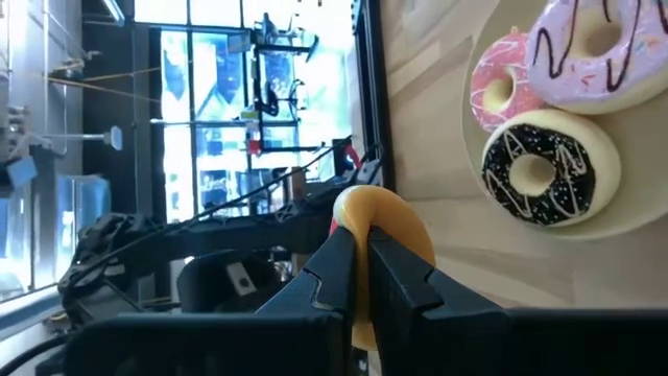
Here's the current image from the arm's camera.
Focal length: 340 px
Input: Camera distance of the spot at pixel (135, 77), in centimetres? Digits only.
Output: 404.1
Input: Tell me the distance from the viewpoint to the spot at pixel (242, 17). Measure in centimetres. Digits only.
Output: 441.2
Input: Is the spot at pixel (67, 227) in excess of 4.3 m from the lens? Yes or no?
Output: no
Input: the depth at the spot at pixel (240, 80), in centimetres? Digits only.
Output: 434.7
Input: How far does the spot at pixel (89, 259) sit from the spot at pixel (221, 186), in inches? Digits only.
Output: 156.9
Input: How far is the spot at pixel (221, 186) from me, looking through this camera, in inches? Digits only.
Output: 165.4
